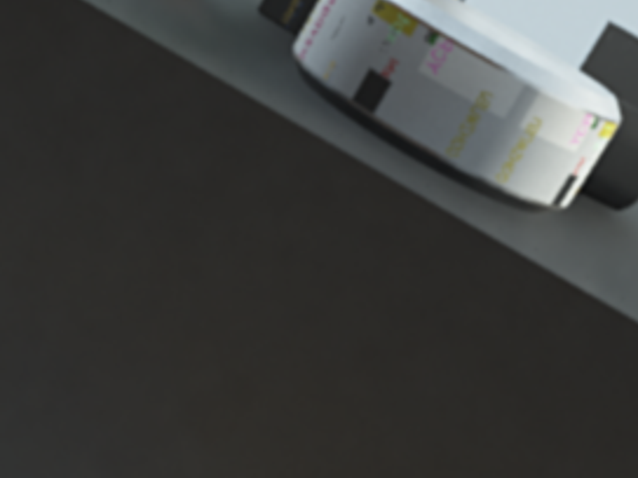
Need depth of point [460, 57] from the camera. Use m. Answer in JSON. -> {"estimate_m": 0.383}
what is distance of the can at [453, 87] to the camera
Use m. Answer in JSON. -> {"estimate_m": 0.385}
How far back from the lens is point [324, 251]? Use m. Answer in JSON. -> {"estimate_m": 0.358}
